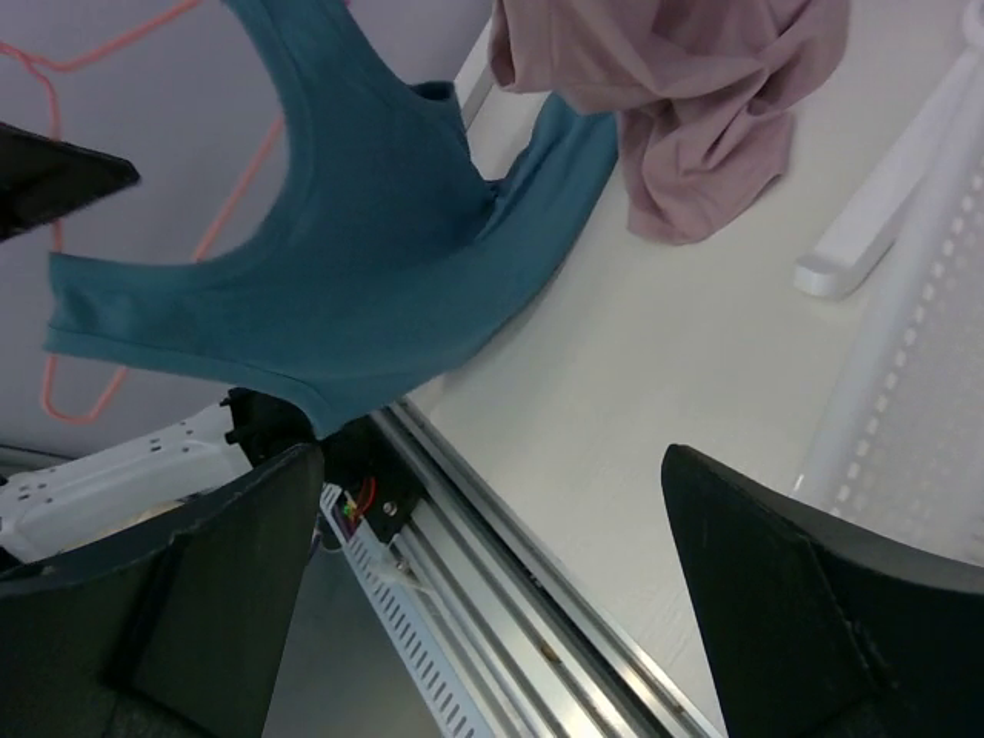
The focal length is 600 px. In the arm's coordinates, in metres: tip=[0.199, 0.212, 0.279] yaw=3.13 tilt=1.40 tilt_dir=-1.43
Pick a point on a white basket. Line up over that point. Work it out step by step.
White basket: at (894, 465)
Going straight down, the gripper lands at: (823, 574)
Offset right in the image ≈ 0.057 m
Offset up in the image ≈ 0.035 m
Image right, in the arm's axes = (cos(yaw), sin(yaw)) = (cos(3.13), sin(3.13)) = (-1.000, 0.012)
Image up, in the arm's axes = (-sin(yaw), cos(yaw)) = (-0.012, -1.000)
Move = offset right * image right + offset up * image up = 0.057 * (-1.000, 0.012) + 0.035 * (-0.012, -1.000) = (-0.057, -0.034) m
New position = tip + move = (0.199, 0.212) + (-0.057, -0.034) = (0.142, 0.178) m
Length of the move = sqrt((-0.057)^2 + (-0.034)^2) = 0.066 m
Lined up to begin with (within 0.02 m)? 0.066 >= 0.02, so no
